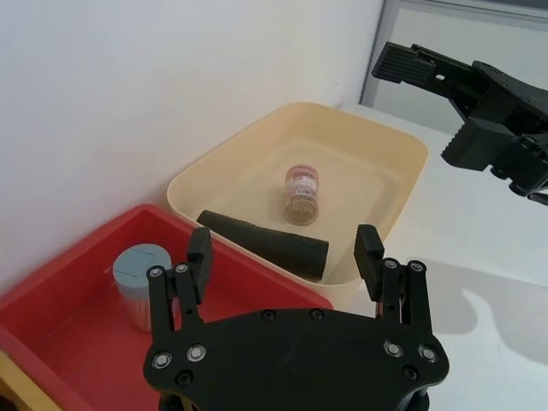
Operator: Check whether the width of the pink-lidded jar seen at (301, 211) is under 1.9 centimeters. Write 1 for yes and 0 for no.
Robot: 0
